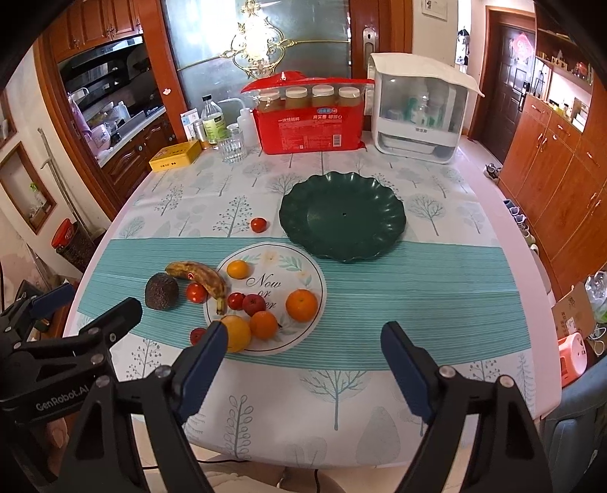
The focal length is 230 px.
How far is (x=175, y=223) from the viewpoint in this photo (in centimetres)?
48.3

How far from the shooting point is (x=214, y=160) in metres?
0.64

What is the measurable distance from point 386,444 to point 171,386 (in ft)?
0.94

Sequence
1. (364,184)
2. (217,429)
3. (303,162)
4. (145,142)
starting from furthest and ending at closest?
1. (145,142)
2. (303,162)
3. (364,184)
4. (217,429)

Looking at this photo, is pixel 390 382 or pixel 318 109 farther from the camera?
pixel 318 109

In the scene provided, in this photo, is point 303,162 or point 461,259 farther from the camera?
point 303,162

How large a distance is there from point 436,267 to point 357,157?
1.221ft

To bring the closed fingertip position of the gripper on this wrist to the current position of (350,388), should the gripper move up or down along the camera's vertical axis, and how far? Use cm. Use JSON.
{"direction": "down", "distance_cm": 13.3}

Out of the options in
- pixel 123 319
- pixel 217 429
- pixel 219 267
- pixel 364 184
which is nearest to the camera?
pixel 123 319

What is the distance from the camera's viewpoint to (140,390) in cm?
6.2

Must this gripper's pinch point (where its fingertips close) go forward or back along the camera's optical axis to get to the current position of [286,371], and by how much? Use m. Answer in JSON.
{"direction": "forward", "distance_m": 0.161}

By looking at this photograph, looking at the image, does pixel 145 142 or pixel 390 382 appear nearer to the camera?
pixel 390 382

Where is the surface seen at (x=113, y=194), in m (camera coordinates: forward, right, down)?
(1.041, -1.199, -0.415)

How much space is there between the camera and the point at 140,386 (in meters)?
0.06

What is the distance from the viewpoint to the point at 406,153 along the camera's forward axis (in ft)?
1.86

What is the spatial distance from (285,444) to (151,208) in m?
0.63

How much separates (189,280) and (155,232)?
20.1 cm

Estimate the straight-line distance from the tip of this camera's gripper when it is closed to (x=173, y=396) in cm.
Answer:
8.2

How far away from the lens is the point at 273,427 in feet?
0.80

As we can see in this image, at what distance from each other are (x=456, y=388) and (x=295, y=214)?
40.8 cm

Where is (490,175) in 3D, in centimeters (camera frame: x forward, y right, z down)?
(164.7, 186.2, -85.3)

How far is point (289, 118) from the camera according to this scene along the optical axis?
1.659 feet

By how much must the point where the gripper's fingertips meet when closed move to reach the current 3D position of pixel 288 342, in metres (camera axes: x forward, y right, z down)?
(0.185, -0.024, 0.079)

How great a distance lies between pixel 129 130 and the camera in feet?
3.77

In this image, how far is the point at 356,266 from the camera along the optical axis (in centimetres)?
37.9

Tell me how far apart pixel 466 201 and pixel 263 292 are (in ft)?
1.68

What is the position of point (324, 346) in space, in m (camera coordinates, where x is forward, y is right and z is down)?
(0.308, 0.029, 0.119)
